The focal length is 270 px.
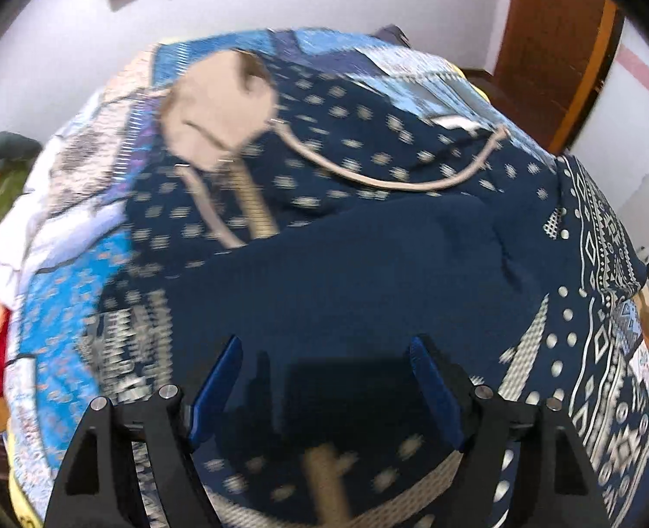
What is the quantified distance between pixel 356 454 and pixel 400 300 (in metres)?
0.092

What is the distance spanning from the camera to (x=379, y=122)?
189 mm

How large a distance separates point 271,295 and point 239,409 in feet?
0.252

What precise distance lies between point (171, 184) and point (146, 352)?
0.484 feet

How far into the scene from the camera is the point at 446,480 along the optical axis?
0.093 meters

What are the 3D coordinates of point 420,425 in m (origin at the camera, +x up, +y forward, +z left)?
(-0.085, 0.115, -0.051)

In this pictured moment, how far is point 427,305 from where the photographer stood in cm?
14.8

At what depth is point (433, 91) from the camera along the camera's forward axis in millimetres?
271

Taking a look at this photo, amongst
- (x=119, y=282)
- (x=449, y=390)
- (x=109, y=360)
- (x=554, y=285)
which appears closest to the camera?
(x=449, y=390)

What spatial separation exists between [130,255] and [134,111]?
1.091 ft

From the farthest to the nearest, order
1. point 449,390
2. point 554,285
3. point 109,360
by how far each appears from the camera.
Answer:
point 109,360, point 554,285, point 449,390

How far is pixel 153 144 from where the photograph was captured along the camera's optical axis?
24.3 cm

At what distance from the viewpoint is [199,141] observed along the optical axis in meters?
0.213

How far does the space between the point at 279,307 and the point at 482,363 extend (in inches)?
5.10

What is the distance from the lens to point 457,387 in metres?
0.072

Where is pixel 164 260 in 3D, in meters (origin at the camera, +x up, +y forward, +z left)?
(0.003, 0.189, 0.131)

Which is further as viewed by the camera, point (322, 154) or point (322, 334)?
point (322, 154)

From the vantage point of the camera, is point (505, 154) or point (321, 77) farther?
point (321, 77)

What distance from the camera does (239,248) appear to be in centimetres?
18.2

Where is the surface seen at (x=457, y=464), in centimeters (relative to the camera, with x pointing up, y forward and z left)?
(-10.5, 9.7, -7.0)

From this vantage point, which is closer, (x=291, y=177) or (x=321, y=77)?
(x=291, y=177)

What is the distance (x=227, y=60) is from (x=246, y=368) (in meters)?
0.293

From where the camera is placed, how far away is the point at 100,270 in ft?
0.711
